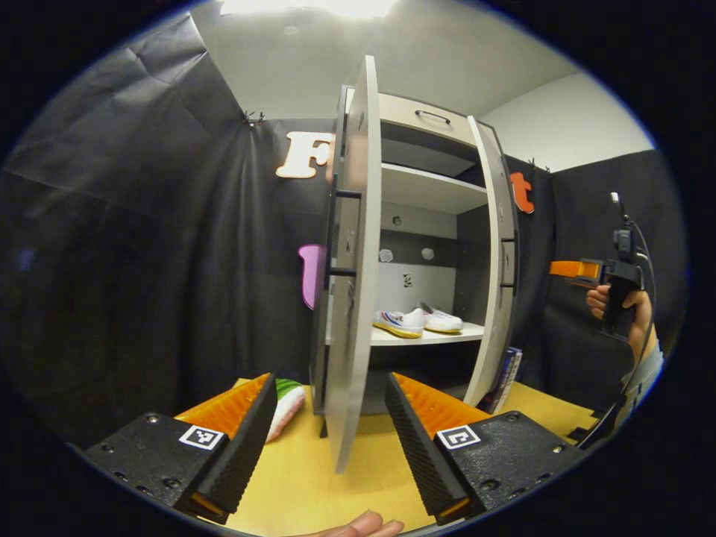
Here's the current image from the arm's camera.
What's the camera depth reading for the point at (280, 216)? roughly 0.921 meters
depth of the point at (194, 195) roughly 0.589 meters
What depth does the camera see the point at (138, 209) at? roughly 0.338 meters
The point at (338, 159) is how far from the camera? roughly 0.450 meters
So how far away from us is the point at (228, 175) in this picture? roughly 0.827 meters
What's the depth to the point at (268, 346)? roughly 0.905 meters
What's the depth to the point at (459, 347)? roughly 0.740 meters
